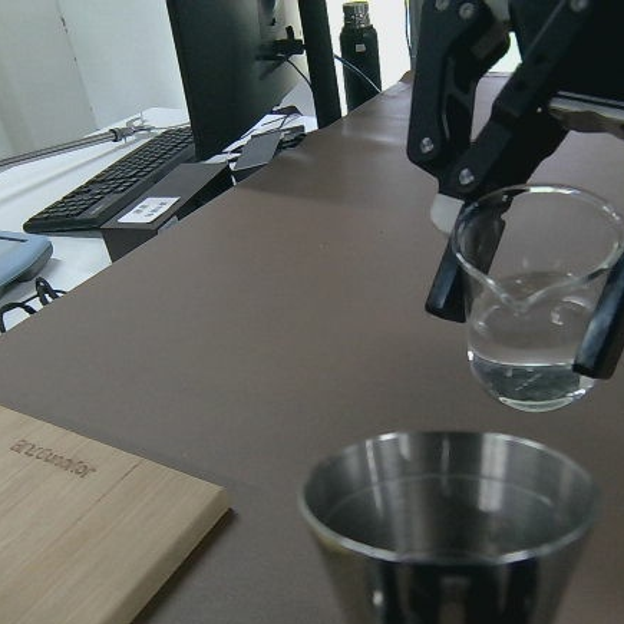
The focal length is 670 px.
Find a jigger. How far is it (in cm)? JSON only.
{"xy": [449, 534], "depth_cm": 12.6}
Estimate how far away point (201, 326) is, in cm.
56.5
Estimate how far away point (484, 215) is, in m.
0.207
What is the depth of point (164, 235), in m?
0.723
